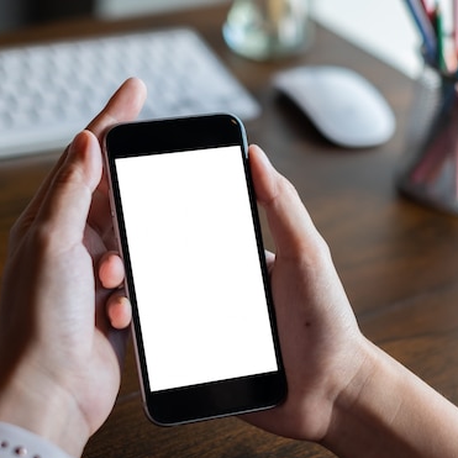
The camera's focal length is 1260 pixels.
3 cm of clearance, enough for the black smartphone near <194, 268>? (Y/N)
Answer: N.
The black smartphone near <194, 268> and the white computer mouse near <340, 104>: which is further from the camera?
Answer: white computer mouse
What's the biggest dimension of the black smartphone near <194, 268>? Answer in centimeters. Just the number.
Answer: 14.4
